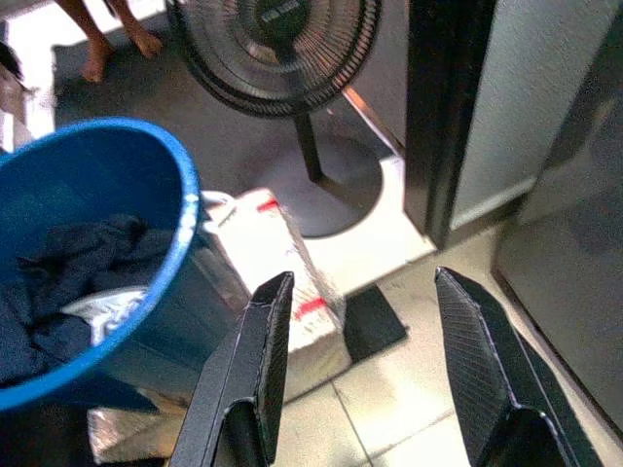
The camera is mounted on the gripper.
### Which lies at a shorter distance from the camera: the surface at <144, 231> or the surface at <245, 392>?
The surface at <245, 392>

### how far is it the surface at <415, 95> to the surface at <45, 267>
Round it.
Approximately 0.58 m

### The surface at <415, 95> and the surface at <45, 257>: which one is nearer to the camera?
The surface at <45, 257>

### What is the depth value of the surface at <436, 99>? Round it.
Approximately 0.59 m

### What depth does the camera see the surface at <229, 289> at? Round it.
Approximately 0.45 m

